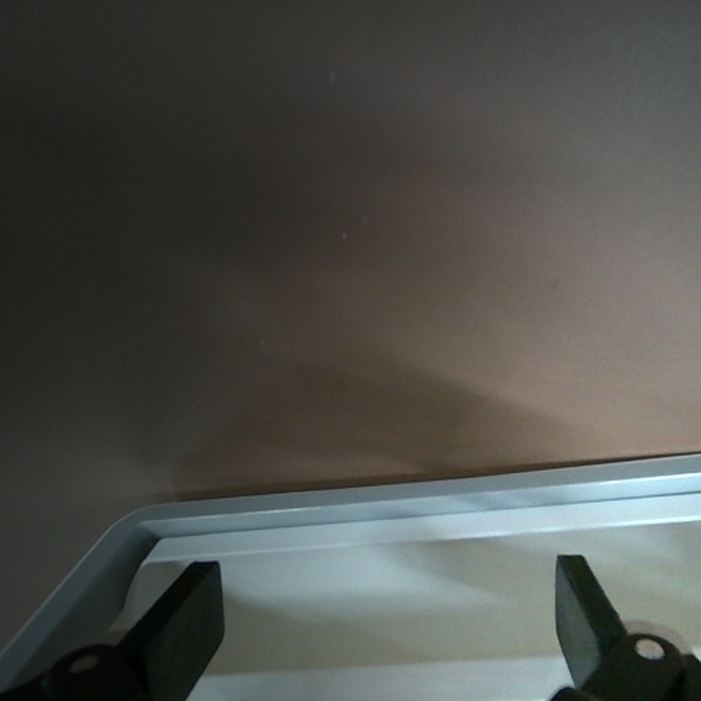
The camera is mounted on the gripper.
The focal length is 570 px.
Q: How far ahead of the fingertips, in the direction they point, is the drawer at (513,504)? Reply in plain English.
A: It's 0.033 m.
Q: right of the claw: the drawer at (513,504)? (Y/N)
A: Y
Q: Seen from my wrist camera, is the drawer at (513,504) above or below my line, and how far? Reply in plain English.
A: It's 0.008 m up.
